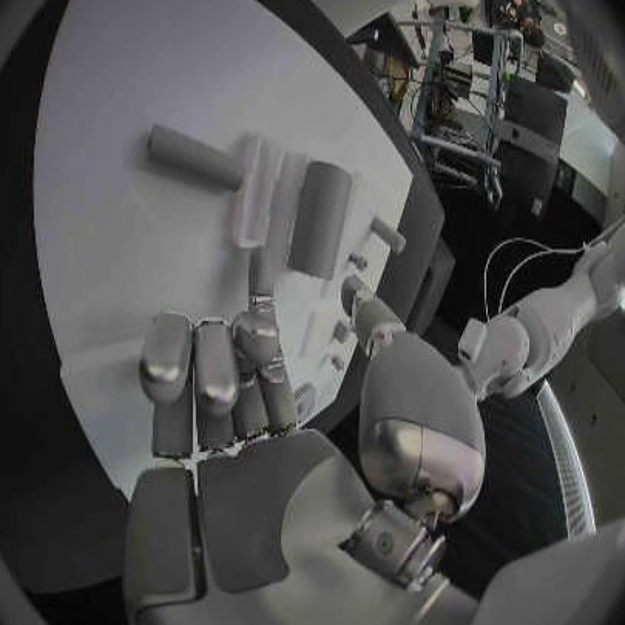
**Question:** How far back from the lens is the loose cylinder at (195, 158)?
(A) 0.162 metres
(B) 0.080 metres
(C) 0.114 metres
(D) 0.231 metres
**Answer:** B

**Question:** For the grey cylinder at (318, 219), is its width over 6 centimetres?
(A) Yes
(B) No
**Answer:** B

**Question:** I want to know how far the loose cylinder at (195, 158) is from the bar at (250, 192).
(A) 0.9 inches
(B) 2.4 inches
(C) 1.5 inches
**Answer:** C

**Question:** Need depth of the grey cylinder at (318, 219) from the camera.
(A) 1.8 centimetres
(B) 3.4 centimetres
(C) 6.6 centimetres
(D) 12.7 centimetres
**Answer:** D

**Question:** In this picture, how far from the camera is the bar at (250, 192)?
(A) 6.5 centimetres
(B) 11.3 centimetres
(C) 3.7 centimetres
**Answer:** B

